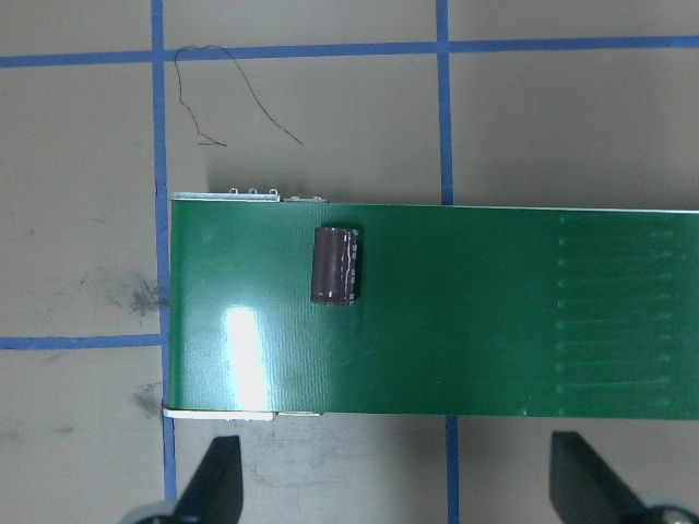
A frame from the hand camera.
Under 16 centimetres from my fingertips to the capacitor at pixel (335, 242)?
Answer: no
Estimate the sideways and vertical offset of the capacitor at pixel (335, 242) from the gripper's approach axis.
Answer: left: 2.4 centimetres / up: 5.2 centimetres
